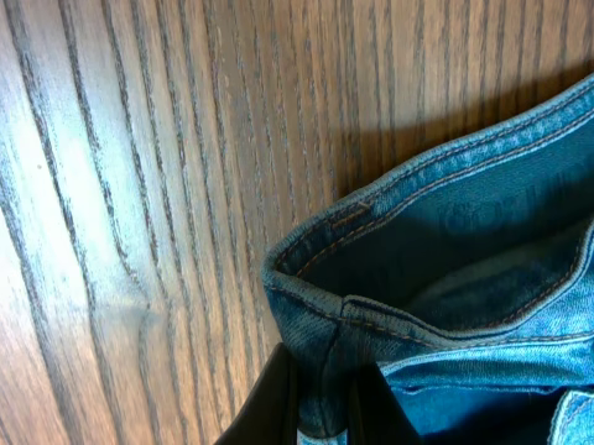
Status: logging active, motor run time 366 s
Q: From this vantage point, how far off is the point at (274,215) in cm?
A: 12.4 cm
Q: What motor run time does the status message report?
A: The reported motor run time is 366 s.
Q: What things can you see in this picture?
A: Blue denim fabric, a wood-grain surface, dark gripper fingers
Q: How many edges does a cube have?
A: A cube has 12 edges.
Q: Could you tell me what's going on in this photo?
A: A dark gripper is at the edge of a piece of blue stitched denim lying on a brown wood-grain surface.
